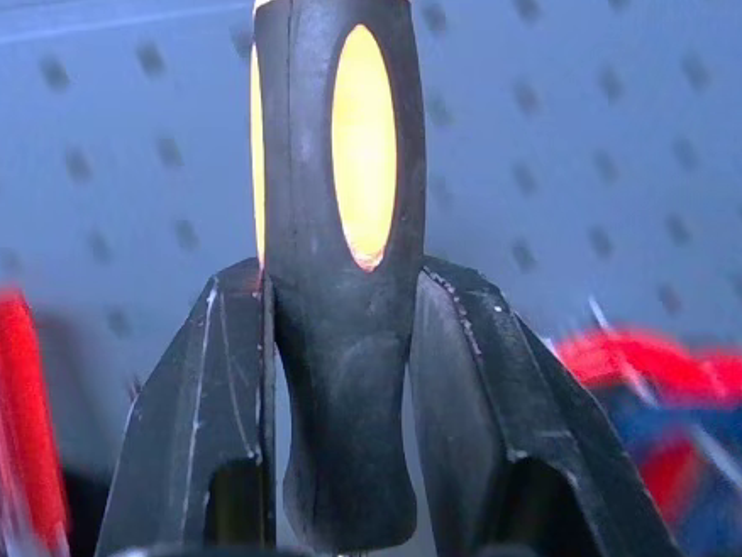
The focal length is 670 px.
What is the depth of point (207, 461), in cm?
6.2
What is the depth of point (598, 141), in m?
0.193
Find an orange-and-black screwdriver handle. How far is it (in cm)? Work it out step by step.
Pixel: (337, 92)
Endpoints: (259, 247), (423, 239)
Size in the image = √((423 − 259)² + (247 − 239)²) = 164 px
Actual size ≈ 2.3 cm
Depth = focal length × actual size / size in the image = 670 × 2.3 / 164 = 9.4 cm
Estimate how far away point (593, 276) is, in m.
0.207
